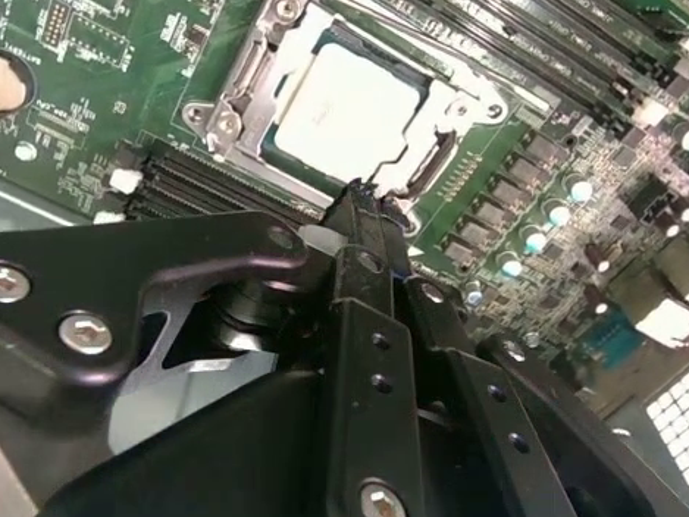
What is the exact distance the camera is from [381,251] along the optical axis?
0.440ft

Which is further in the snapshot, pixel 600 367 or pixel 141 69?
pixel 600 367

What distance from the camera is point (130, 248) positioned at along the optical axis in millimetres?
86

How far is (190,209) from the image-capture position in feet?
0.76

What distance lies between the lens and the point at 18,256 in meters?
0.07

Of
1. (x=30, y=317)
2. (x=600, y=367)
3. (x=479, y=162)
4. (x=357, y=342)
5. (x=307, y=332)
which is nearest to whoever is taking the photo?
(x=30, y=317)

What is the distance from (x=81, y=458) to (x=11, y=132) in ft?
0.63

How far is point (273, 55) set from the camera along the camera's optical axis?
195 mm

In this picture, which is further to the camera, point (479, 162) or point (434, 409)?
point (479, 162)

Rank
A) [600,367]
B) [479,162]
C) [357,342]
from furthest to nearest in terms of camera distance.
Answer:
[600,367], [479,162], [357,342]

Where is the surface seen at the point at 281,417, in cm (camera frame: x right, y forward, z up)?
(-0.8, 7.7, -2.1)

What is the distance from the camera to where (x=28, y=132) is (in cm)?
21.6

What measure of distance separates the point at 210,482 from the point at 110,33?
0.18m

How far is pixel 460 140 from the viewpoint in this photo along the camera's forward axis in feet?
0.70

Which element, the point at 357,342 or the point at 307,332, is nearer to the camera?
the point at 357,342

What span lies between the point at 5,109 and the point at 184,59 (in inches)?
2.74

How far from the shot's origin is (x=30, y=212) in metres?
0.22

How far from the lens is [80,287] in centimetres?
7.4

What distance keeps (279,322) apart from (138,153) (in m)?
0.12

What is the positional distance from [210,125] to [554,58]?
0.403 feet

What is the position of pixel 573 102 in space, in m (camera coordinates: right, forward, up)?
(0.081, 0.208, 0.056)

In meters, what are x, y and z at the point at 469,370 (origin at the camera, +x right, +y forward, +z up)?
(0.020, 0.096, -0.018)

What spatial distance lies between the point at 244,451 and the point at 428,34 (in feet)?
0.54
